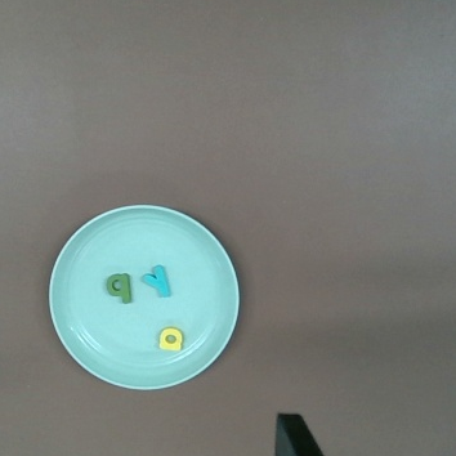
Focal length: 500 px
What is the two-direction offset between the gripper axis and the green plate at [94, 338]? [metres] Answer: Left by 0.065 metres, then down by 0.090 metres.
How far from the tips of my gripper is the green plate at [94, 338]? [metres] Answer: 0.395 metres.
